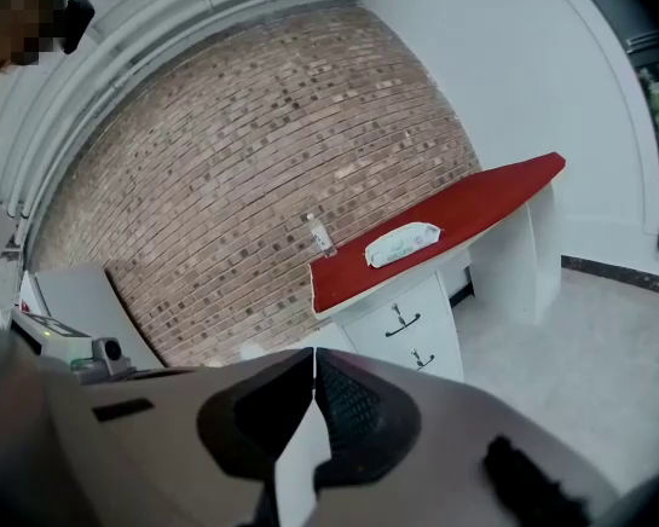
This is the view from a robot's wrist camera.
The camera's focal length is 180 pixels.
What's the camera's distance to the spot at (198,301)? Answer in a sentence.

The spot at (198,301) has a depth from the camera of 93.3 cm.

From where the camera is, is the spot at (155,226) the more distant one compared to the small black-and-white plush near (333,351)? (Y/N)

No small black-and-white plush in view, so I can't say.

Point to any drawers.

(404,319)

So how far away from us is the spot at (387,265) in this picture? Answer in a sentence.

Seen from the camera, the spot at (387,265) lies at a depth of 44.5 cm.

